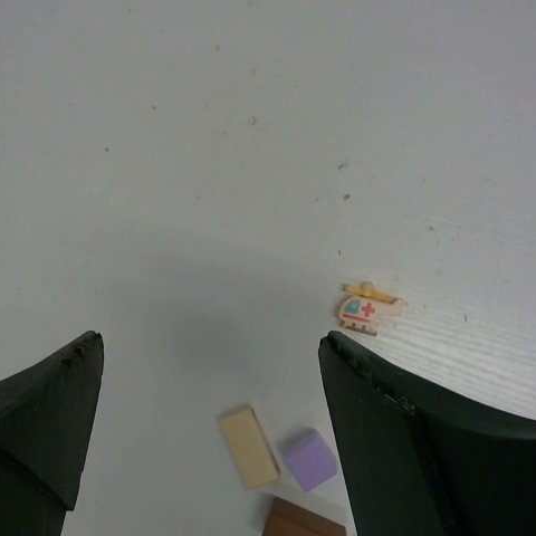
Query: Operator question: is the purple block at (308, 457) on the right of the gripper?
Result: Yep.
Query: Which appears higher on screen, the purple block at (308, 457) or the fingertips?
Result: The fingertips.
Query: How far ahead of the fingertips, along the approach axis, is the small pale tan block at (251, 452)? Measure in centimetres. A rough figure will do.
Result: 4
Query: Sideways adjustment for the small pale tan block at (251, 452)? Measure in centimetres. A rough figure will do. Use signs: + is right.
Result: 3
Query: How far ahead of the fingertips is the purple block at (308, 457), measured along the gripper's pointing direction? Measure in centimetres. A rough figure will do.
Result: 3
